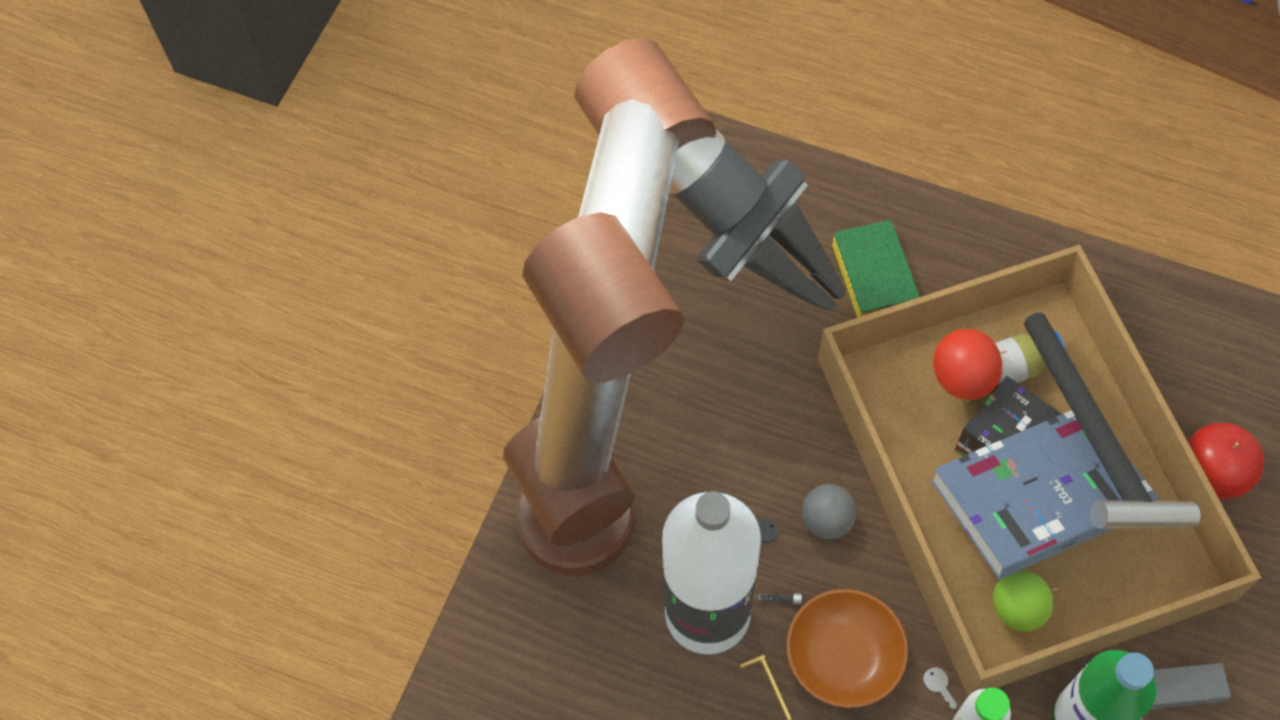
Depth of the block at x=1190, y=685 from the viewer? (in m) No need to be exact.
1.6 meters
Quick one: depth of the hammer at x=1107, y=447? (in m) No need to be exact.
1.6 meters
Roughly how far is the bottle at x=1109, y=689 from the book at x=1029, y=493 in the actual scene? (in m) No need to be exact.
0.2 meters
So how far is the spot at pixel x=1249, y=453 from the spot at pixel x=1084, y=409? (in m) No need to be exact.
0.2 meters
